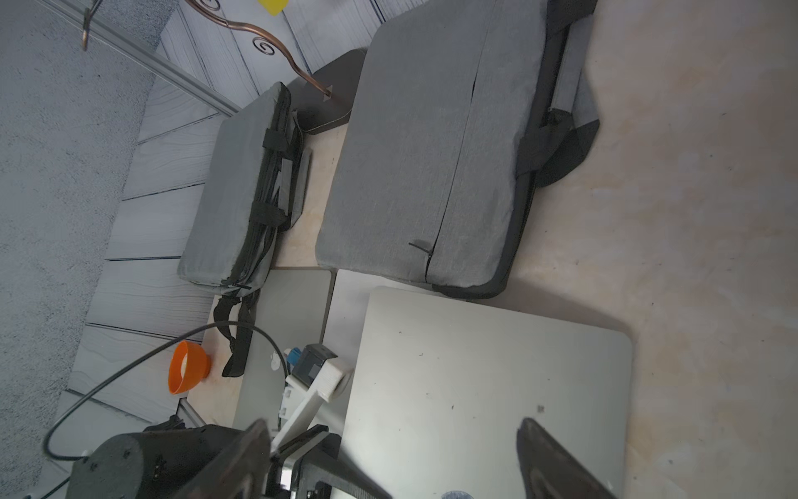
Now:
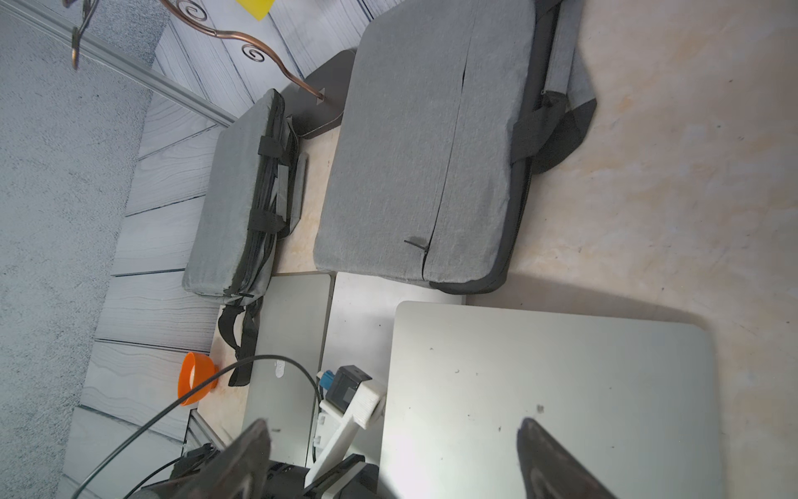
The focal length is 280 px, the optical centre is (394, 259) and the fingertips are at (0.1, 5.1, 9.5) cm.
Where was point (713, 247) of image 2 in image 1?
[699, 268]
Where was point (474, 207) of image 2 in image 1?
[478, 215]
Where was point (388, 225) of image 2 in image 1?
[393, 227]
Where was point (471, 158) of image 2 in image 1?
[478, 167]
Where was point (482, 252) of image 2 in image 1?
[485, 259]
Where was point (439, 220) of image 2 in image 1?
[443, 225]
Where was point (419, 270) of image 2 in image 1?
[422, 272]
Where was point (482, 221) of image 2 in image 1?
[486, 229]
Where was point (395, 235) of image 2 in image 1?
[400, 237]
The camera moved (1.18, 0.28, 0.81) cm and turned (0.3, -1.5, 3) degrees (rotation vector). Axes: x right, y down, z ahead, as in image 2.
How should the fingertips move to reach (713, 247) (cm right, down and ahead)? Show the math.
Same point in image 1: (699, 268)
Lens distortion: small
Without the rotation = (699, 268) rotated by (-0.3, 1.5, -3) degrees = (716, 253)
Disparity in y = 253 − 247 = 6 px, too small to triangulate
Depth by eye ≈ 18.2 cm
Right of the camera = (x − centre x) × depth / focal length = (713 − 394) × 18.2 / 280 = 20.7 cm
Down from the camera = (y − centre y) × depth / focal length = (247 − 259) × 18.2 / 280 = -0.8 cm
Offset = (right, down, depth) − fingertips = (20.7, -0.8, 18.2) − (0.1, 5.1, 9.5) = (20.6, -5.9, 8.7) cm
Between the fingers? no
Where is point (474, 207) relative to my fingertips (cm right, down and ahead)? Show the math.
Same point in image 1: (478, 215)
Lens distortion: small
Without the rotation = (478, 215) rotated by (-0.3, 1.5, -3) degrees = (484, 212)
Disparity in x = 484 − 474 = 10 px
Pixels from centre = 484 − 394 = 90 px
Depth = (focal length × move right − pixels from centre × move ahead) / disparity = (280 × 1.18 − 90 × 0.81) / 10 = (330.4 − 72.9) / 10 = 257.5 / 10 = 25.8 cm
Right of the camera ≈ 7.3 cm
Down from the camera ≈ -4.4 cm
Offset = (right, down, depth) − fingertips = (7.3, -4.4, 25.8) − (0.1, 5.1, 9.5) = (7.2, -9.5, 16.3) cm
Between the fingers? no
